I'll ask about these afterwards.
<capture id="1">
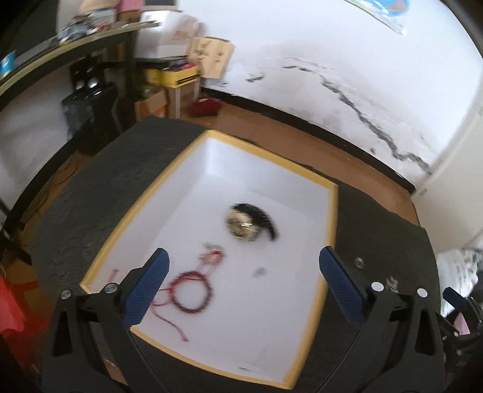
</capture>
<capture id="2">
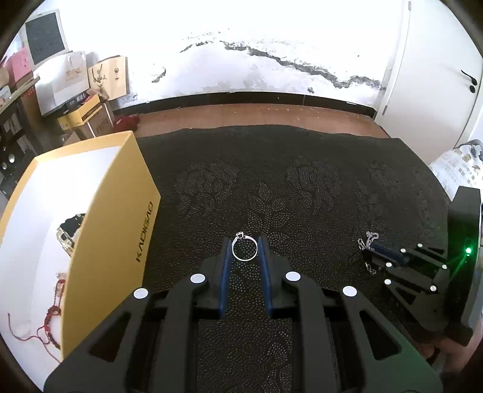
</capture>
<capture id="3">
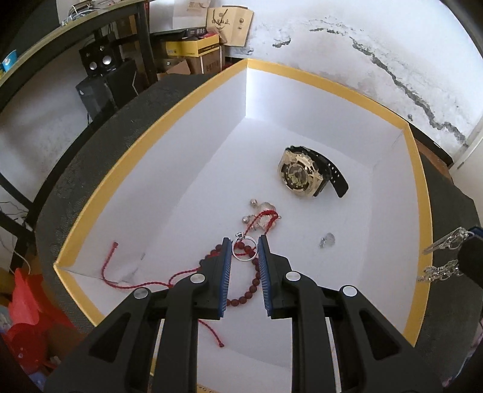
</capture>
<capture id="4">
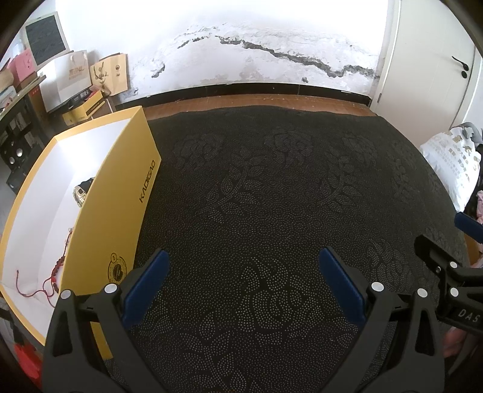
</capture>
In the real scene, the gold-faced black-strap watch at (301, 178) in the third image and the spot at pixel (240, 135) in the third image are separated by 0.121 m, point to point.
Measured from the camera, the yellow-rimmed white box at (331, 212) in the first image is 0.259 m away.
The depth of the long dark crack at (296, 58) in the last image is 1.151 m.
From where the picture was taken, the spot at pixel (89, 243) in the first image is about 0.235 m away.
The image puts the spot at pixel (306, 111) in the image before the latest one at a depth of 0.235 m.
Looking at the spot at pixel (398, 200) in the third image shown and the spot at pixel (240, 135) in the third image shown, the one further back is the spot at pixel (240, 135) in the third image shown.
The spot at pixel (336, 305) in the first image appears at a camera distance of 0.265 m.
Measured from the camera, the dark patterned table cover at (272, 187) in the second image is 0.254 m away.
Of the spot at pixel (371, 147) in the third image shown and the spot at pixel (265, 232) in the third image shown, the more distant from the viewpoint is the spot at pixel (371, 147) in the third image shown.
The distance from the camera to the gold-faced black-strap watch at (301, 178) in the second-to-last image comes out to 0.199 m.
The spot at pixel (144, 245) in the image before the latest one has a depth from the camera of 0.172 m.
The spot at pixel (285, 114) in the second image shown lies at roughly 1.292 m from the camera.
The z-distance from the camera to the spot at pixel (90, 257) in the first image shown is 0.223 m.
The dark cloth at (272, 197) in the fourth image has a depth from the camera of 0.251 m.
